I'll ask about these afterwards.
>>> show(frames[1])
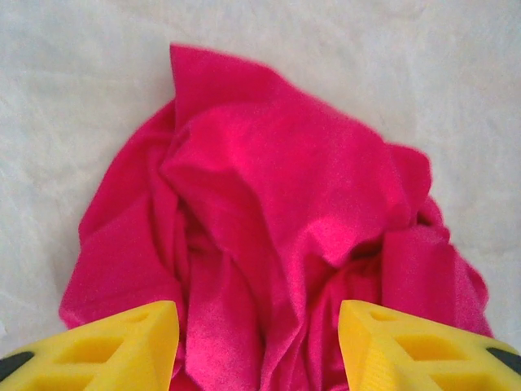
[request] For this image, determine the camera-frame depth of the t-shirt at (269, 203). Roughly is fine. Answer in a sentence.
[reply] It's 18 centimetres away.
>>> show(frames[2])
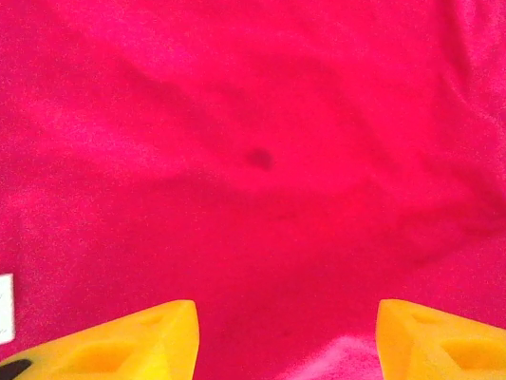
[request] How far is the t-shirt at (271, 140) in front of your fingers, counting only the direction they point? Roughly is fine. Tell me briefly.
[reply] Around 14 centimetres to go.
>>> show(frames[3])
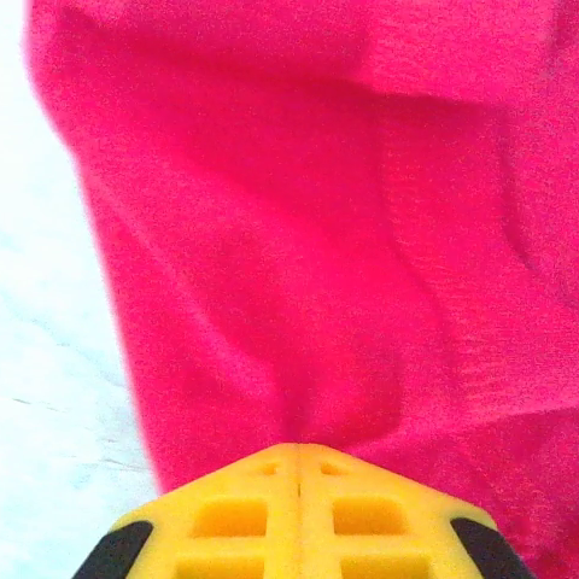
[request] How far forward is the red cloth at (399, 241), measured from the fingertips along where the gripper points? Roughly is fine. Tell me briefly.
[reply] Estimated 3 centimetres.
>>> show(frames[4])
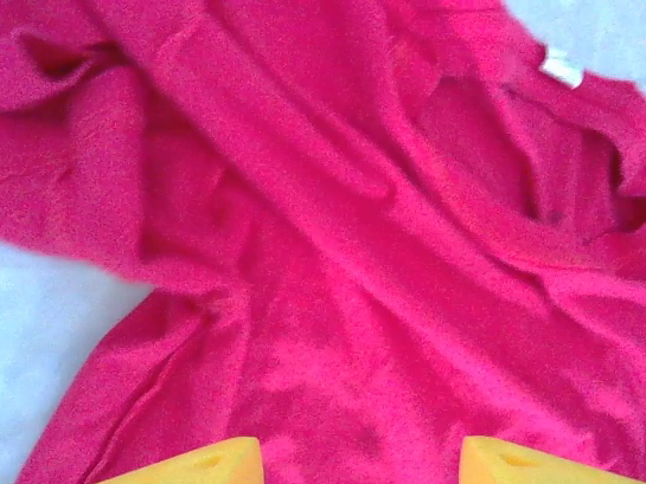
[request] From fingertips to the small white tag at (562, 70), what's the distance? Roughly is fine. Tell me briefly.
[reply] 24 centimetres away.
